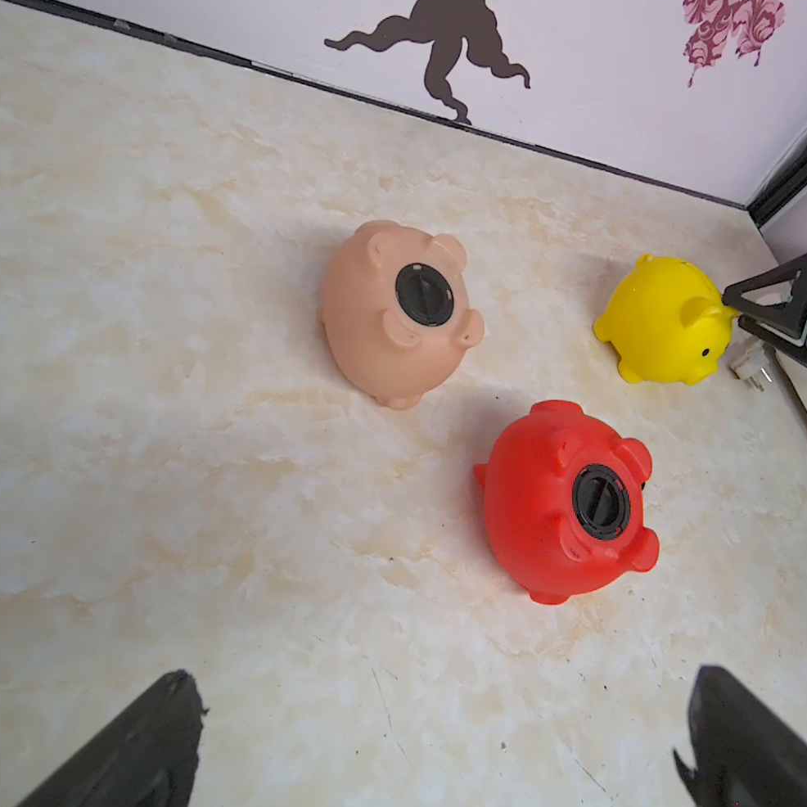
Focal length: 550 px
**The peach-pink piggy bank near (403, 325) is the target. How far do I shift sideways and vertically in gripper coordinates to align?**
left 2.2 centimeters and down 3.3 centimeters

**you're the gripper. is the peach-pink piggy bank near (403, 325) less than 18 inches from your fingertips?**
yes

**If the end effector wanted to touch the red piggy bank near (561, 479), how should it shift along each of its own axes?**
right 7.3 centimeters, down 10.3 centimeters and forward 20.8 centimeters

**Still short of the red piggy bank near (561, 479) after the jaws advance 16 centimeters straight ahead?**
yes

